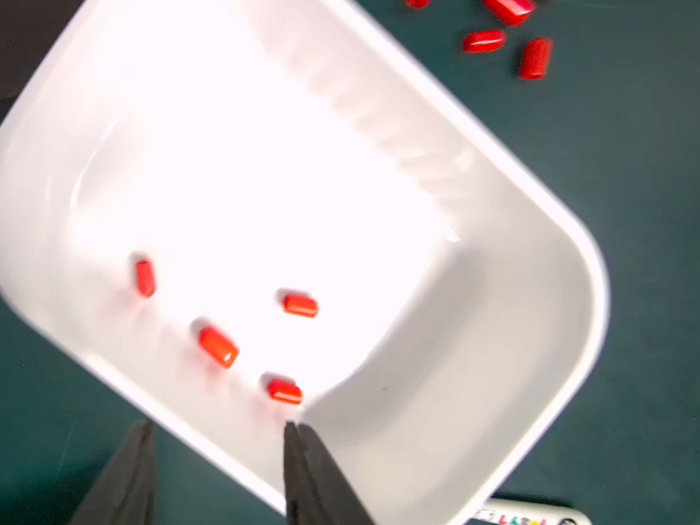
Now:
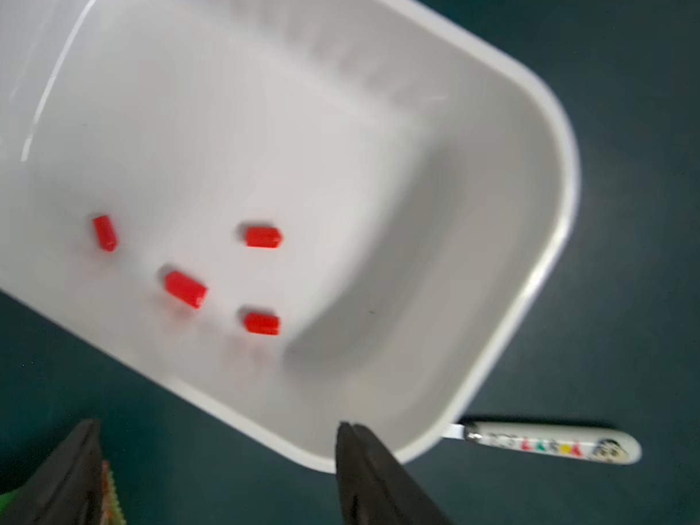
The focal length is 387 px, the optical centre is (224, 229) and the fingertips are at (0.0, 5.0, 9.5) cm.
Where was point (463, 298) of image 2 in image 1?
[477, 394]
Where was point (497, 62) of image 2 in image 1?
[542, 201]
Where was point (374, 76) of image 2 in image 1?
[426, 179]
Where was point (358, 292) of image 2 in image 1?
[376, 369]
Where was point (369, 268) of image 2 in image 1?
[391, 348]
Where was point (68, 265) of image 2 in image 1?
[105, 307]
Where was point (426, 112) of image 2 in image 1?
[468, 222]
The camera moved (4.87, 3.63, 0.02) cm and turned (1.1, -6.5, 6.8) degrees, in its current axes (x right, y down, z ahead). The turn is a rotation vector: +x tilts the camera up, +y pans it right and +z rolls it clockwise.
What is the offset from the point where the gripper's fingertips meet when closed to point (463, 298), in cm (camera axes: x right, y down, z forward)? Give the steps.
In image 1: (477, 394)
Lens distortion: small
Corrected for the turn = (477, 394) rotated by (-1.1, 6.5, -6.8) degrees = (568, 381)
Parallax in x = 568 − 463 = 105 px
Pixels from centre = 568 − 224 = 344 px
Depth = (focal length × move right − pixels from centre × move ahead) / parallax = (387 × 4.87 − 344 × 0.02) / 105 = (1884.69 − 6.88) / 105 = 1877.81 / 105 = 17.9 cm
Right of the camera ≈ 11.1 cm
Down from the camera ≈ 3.0 cm
From the fingertips = (right, down, depth) − fingertips = (11.1, 3.0, 17.9) − (0.0, 5.0, 9.5) = (11.1, -2.0, 8.4) cm
Is that point where the fingertips would close? no
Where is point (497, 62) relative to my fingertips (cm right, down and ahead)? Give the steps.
In image 1: (542, 201)
Lens distortion: small
Corrected for the turn = (542, 201) rotated by (-1.1, 6.5, -6.8) degrees = (617, 162)
Parallax in x = 617 − 497 = 120 px
Pixels from centre = 617 − 224 = 393 px
Depth = (focal length × move right − pixels from centre × move ahead) / parallax = (387 × 4.87 − 393 × 0.02) / 120 = (1884.69 − 7.86) / 120 = 1876.83 / 120 = 15.6 cm
Right of the camera ≈ 11.1 cm
Down from the camera ≈ -6.3 cm
From the fingertips = (right, down, depth) − fingertips = (11.1, -6.3, 15.6) − (0.0, 5.0, 9.5) = (11.1, -11.3, 6.1) cm
Is that point where the fingertips would close? no
